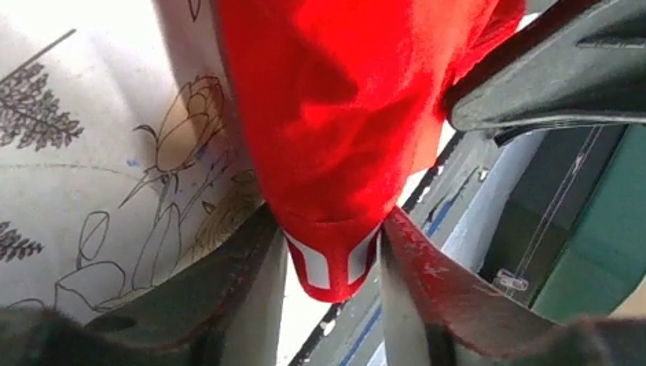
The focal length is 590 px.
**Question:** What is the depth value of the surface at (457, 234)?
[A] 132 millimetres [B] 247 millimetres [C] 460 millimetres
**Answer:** [C] 460 millimetres

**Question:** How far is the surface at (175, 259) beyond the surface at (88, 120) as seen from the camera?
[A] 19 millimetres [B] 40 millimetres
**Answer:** [B] 40 millimetres

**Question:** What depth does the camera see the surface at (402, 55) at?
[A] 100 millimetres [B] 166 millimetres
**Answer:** [A] 100 millimetres

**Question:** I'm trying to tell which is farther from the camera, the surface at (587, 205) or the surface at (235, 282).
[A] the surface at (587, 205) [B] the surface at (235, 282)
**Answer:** [A] the surface at (587, 205)

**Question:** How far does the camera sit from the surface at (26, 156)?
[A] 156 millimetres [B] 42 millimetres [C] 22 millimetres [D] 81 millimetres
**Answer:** [D] 81 millimetres

